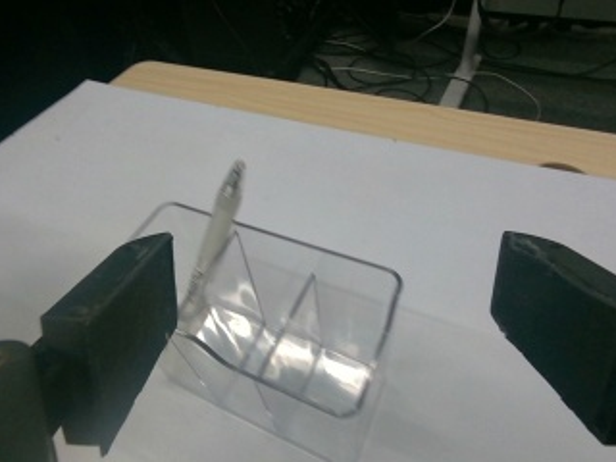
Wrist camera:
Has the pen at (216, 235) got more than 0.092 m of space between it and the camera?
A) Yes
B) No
A)

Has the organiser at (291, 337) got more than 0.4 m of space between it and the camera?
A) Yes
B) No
B)

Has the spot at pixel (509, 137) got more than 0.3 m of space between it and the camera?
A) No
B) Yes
B)

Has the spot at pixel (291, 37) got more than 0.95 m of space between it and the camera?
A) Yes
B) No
A)

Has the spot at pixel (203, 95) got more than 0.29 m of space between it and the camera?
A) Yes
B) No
A)

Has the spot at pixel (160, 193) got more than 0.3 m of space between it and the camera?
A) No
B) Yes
B)

